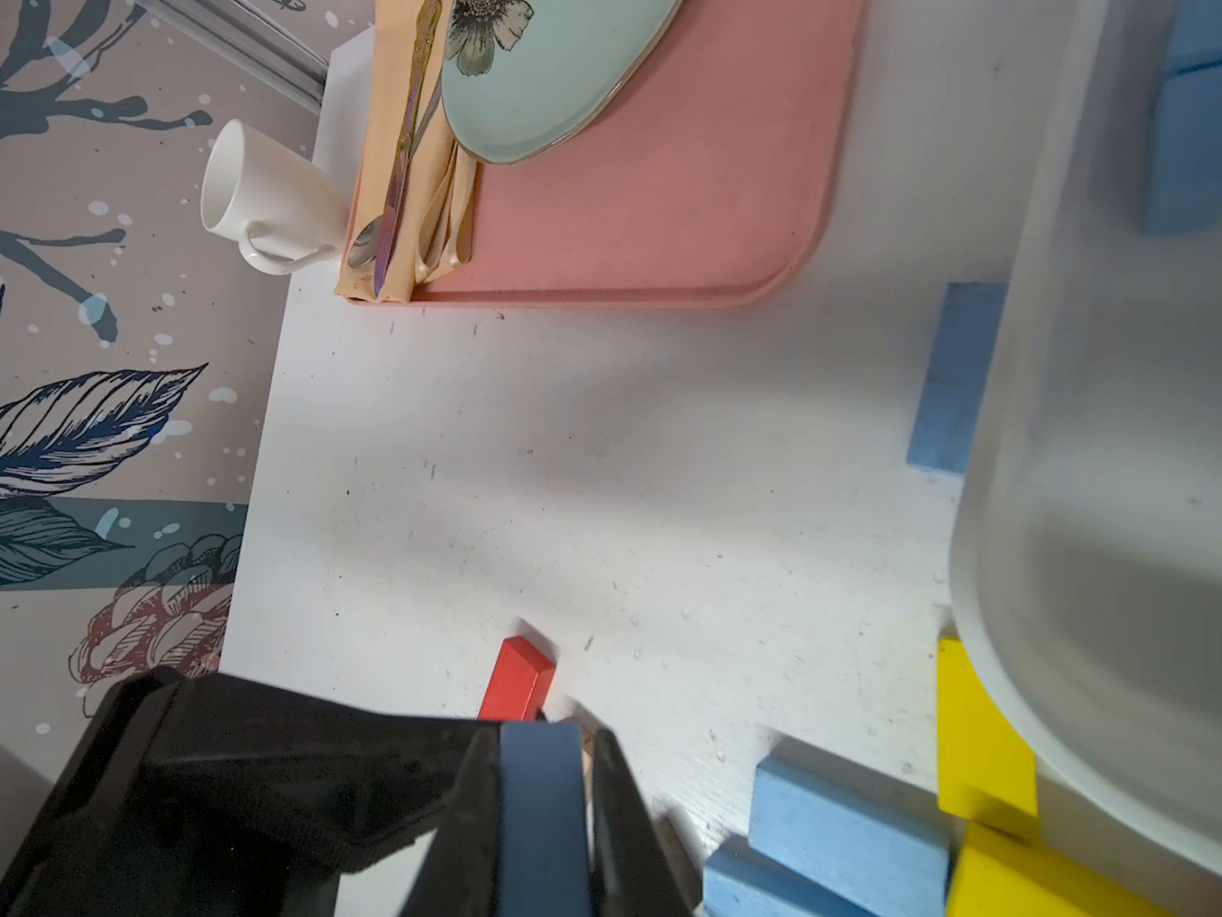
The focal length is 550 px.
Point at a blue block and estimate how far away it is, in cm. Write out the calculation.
Position in the image: (541, 841)
Edge pixels: (500, 830), (588, 830)
Size in the image = 588 − 500 = 88 px
Real size ≈ 1.2 cm
Distance from the camera = focal length × real size ÷ size in the image = 550 × 1.2 ÷ 88 = 7.5 cm
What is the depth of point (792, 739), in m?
0.215
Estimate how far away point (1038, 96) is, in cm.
18.8
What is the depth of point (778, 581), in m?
0.225
